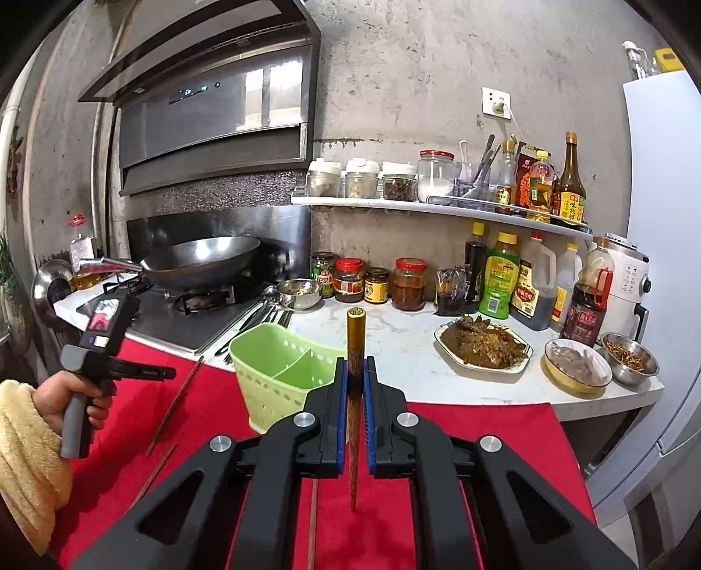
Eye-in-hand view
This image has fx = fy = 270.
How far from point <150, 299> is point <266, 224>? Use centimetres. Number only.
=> 45.6
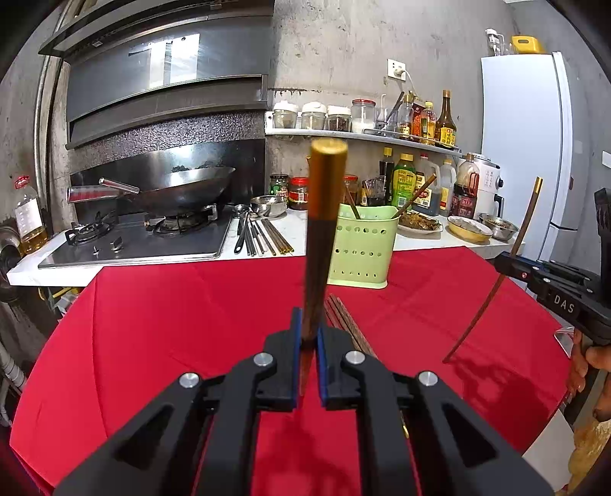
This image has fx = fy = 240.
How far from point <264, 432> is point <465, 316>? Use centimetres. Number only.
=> 35.5
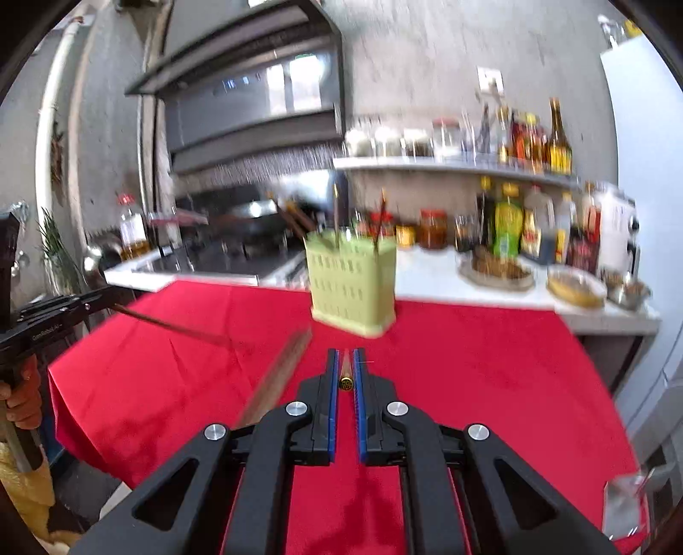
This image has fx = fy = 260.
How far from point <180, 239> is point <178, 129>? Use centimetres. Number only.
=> 59.3
